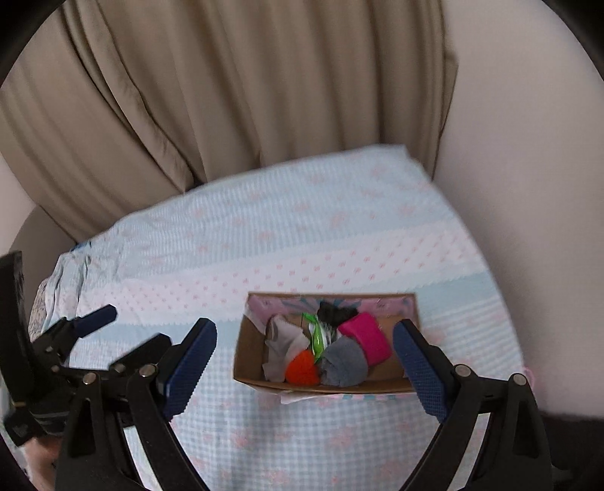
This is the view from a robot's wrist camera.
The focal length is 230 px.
Work out how far the green packet at (317, 334) is from the grey sock at (345, 362). Measure in m. 0.09 m
Work out how far the beige curtain at (226, 94) is from the white cloth at (283, 343). Measure in m. 0.80 m
Work out how far the pink cloth at (368, 338) is from the small cardboard box at (241, 362). Measure in m. 0.23 m
Work out how far point (262, 414) is from point (298, 445). Measure in m. 0.10 m
Work out how far point (335, 171) is from point (280, 365). Measure in m. 0.56 m
